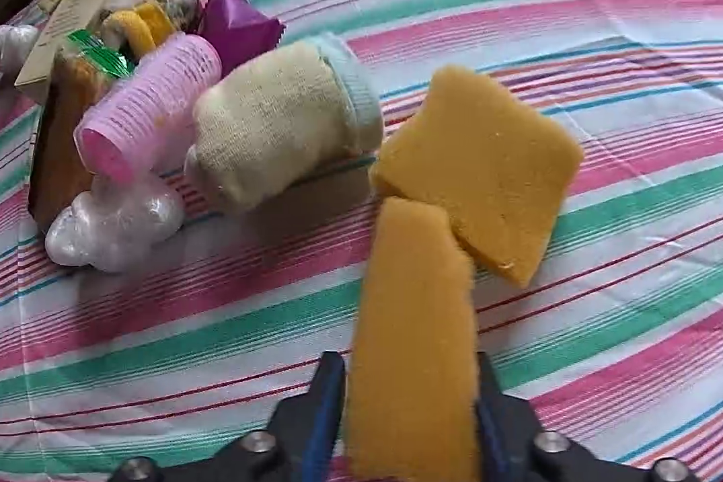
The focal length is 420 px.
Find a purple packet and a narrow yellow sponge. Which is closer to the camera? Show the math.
Purple packet: pixel (238, 30), depth ~ 14.9 cm
Narrow yellow sponge: pixel (410, 422), depth ~ 9.1 cm
Compare the depths: 9.1 < 14.9
Closer: narrow yellow sponge
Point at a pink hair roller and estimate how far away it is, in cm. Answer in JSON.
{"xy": [122, 134], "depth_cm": 12.1}
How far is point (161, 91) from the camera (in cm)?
13.1
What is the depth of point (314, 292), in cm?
16.2
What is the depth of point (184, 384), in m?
0.15
